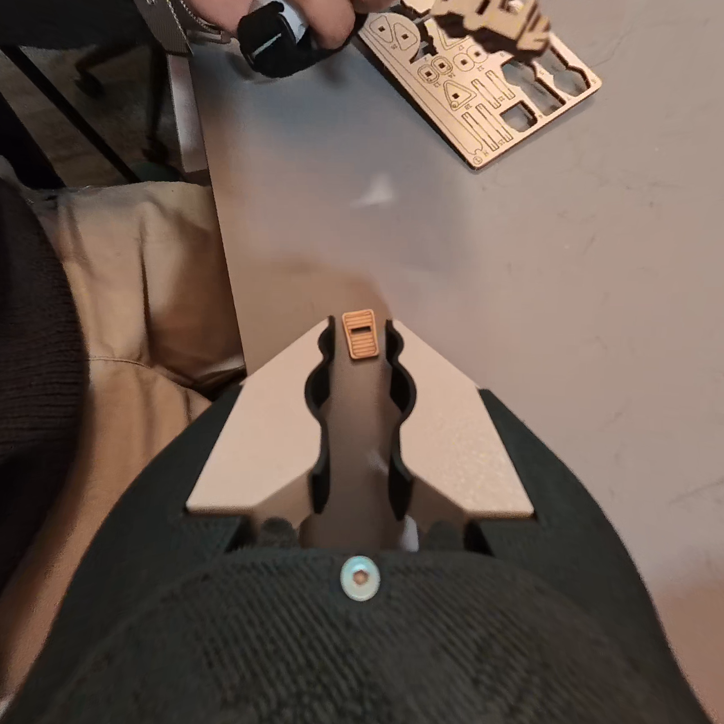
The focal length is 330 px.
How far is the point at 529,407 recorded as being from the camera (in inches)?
5.80

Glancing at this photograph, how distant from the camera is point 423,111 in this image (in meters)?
0.179

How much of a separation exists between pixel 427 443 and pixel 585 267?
0.143m

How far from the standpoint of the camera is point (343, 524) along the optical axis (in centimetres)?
13.9

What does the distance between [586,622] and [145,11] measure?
0.266 meters

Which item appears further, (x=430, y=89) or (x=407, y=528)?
(x=430, y=89)

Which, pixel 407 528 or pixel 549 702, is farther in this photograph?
pixel 407 528

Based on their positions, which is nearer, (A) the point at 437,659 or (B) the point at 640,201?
(A) the point at 437,659

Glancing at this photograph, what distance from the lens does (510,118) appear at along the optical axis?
0.181 meters

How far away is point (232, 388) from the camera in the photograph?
93mm

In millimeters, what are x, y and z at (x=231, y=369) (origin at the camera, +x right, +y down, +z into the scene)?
(-128, 6, 322)

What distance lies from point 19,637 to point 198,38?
359 mm

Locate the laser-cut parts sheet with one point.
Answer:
(501, 85)

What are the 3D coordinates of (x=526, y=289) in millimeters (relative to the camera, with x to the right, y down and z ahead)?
(80, -36, 159)

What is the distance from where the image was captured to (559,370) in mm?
150

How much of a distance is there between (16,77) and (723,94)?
6.193 feet

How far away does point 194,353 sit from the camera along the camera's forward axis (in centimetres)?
28.9

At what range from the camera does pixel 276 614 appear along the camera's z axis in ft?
0.156
